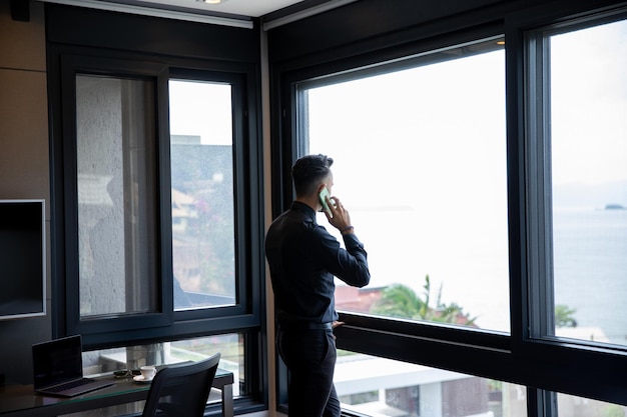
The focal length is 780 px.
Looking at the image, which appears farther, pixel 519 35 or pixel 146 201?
pixel 146 201

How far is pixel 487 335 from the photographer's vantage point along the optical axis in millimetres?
3387

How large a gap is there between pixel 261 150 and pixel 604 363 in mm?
2436

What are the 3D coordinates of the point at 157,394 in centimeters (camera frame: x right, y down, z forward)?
(-57, 69, 287)

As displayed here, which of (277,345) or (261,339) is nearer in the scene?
(277,345)

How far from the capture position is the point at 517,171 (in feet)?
10.4

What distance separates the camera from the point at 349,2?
402 centimetres

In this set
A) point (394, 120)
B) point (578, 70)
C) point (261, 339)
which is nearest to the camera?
point (578, 70)

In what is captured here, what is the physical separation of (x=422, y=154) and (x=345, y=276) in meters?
0.88

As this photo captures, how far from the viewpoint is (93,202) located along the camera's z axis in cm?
415

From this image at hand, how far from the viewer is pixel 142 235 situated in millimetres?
4293

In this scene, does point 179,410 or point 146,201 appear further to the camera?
point 146,201

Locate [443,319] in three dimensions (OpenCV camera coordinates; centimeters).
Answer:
(61, 52, 364)

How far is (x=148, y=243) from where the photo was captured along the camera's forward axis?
4.31m

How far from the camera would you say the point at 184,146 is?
445 cm

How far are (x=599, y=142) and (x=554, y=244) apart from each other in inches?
17.5

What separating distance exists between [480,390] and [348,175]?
1.35 metres

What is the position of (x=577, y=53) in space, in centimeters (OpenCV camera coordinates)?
(103, -60, 303)

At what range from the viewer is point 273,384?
183 inches

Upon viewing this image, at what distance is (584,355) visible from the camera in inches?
115

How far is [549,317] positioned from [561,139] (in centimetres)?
72

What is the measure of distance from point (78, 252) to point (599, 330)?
2571 millimetres

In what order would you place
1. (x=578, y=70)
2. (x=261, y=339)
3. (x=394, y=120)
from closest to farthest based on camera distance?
1. (x=578, y=70)
2. (x=394, y=120)
3. (x=261, y=339)
